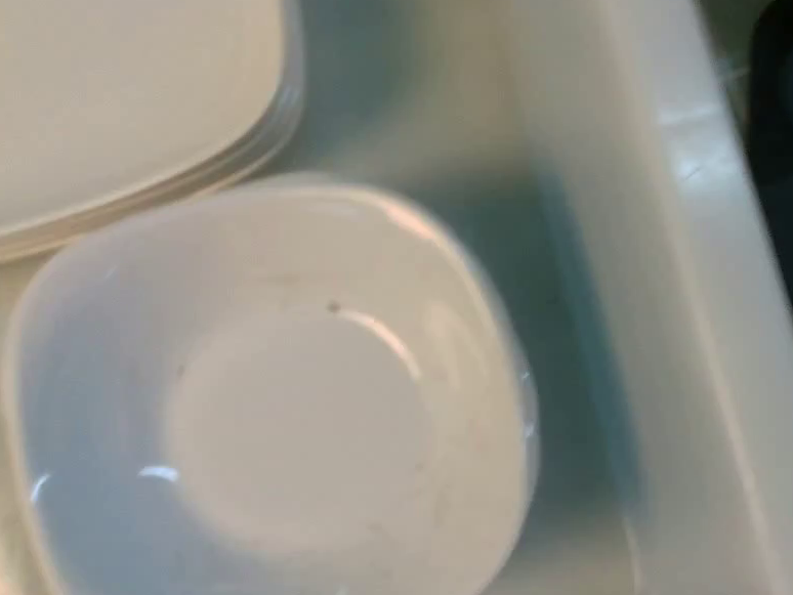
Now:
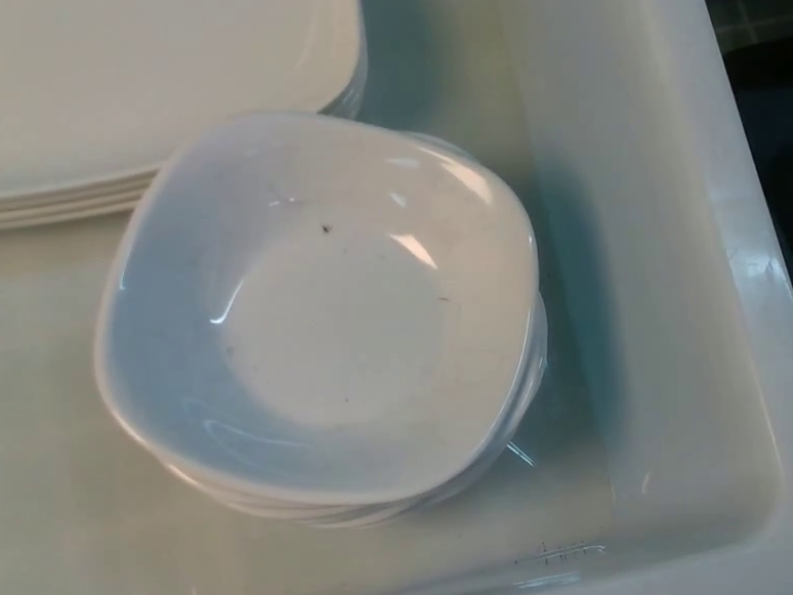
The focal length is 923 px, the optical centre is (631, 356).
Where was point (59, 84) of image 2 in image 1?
out of view
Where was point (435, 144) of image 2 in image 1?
[383, 192]
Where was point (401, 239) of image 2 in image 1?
[350, 307]
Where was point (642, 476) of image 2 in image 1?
[662, 578]
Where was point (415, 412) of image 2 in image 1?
[369, 538]
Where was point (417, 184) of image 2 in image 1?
[362, 246]
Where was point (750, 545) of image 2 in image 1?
out of view
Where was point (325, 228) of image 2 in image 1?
[253, 300]
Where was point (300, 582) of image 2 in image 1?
out of view
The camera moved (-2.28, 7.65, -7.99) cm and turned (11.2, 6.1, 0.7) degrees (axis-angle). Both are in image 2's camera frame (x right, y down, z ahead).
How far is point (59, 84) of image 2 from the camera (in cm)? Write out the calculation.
Same point in image 1: out of view, so can't triangulate
Depth ≈ 34.2 cm
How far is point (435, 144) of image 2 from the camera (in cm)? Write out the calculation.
Same point in image 1: (383, 192)
Lens distortion: small
Without the rotation = (383, 192) rotated by (-11.2, -6.1, -0.7) degrees = (278, 375)
Shift in y = 375 − 144 = 231 px
Pixels from centre = 375 − 356 = 19 px
Depth = (focal length × move down − pixels from centre × move ahead) ÷ shift = (923 × 7.65 − 19 × (-7.99)) ÷ 231 = (7060.95 − (-151.81)) ÷ 231 = 7212.76 ÷ 231 = 31.2 cm
